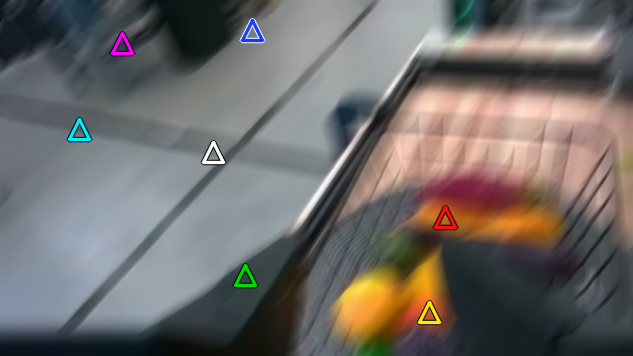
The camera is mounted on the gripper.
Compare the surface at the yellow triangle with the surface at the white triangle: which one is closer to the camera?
surface at the yellow triangle

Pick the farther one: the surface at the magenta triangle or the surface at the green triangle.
surface at the magenta triangle

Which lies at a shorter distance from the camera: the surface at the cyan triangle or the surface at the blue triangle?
surface at the cyan triangle

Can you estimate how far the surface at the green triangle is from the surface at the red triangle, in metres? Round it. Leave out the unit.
0.4

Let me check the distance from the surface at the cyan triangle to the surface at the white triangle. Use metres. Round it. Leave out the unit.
1.3

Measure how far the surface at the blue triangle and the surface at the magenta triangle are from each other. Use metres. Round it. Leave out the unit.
1.1

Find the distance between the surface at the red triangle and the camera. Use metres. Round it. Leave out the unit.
0.4

